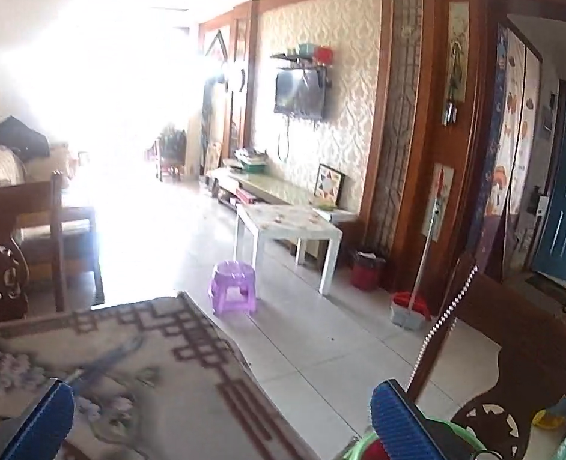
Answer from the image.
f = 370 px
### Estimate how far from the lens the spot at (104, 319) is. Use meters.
about 0.61 m

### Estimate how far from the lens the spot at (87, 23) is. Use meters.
about 3.88 m

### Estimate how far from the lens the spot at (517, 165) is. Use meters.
about 2.49 m

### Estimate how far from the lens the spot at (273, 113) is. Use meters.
about 3.71 m

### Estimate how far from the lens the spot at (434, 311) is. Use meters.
about 2.26 m

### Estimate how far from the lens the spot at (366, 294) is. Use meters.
about 2.47 m

